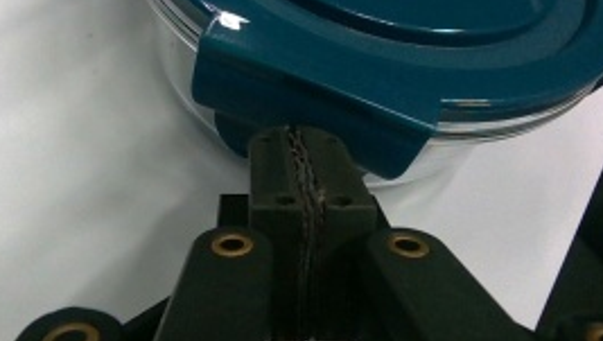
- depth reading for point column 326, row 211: 0.077 metres.
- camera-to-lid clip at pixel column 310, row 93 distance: 0.095 metres.
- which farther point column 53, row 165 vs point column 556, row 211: Point column 556, row 211.
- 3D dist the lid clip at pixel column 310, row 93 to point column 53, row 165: 0.094 metres.
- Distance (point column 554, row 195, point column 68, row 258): 0.168 metres.
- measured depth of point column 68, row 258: 0.132 metres.
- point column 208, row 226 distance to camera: 0.148 metres.
